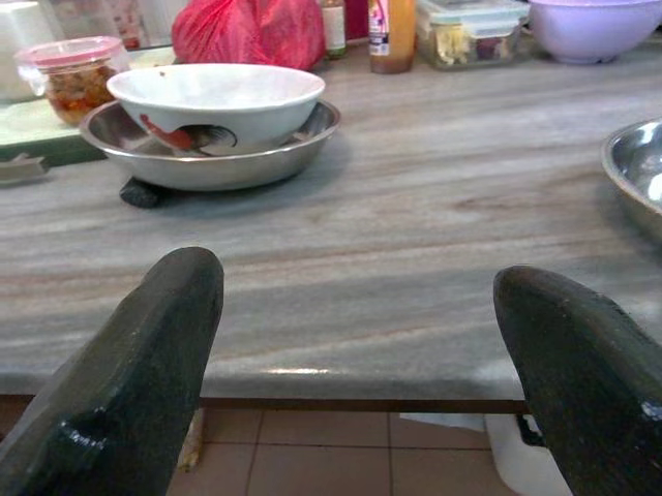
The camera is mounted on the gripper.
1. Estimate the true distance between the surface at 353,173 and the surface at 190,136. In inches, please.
Roughly 4.3 in in a straight line.
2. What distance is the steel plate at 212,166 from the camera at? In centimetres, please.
It's about 25.8 cm away.
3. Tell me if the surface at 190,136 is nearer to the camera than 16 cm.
Nope.
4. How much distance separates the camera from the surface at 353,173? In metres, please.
That's 0.296 m.
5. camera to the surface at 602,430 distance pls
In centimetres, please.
About 6.4 cm from the camera.
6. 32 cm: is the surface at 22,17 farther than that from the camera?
Yep.
